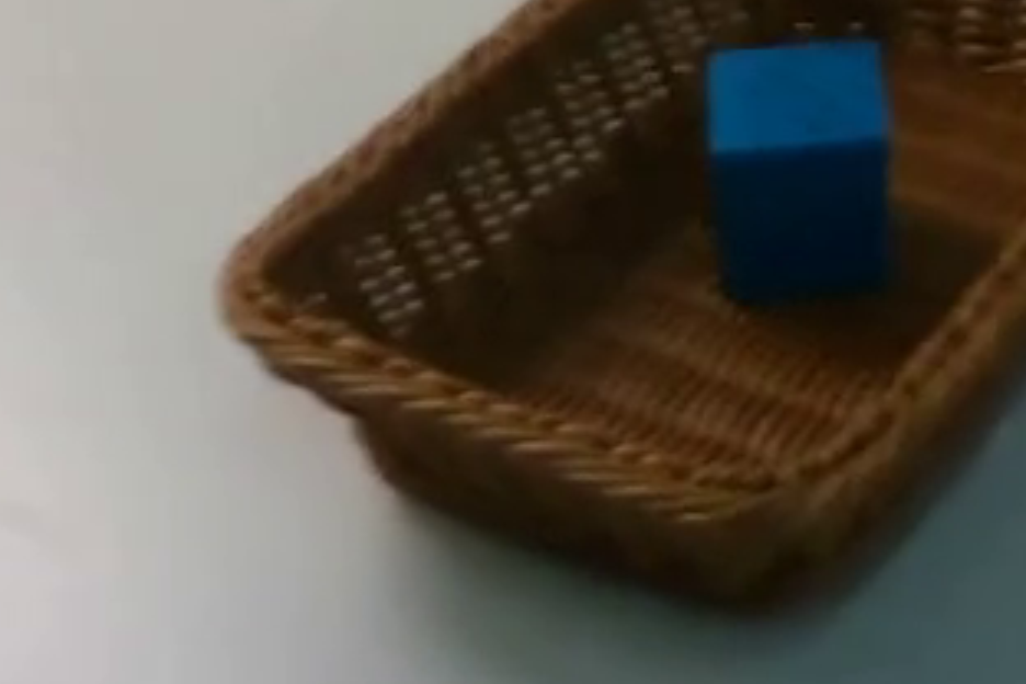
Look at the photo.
Before I do anything, I need to know how wide the cube is.

2.0 in

What is the true length of the cube, not its size in pixels?

2.8 in

please estimate depth for the cube

21.5 in

From this vantage point, how far off is the basket?

18.3 in

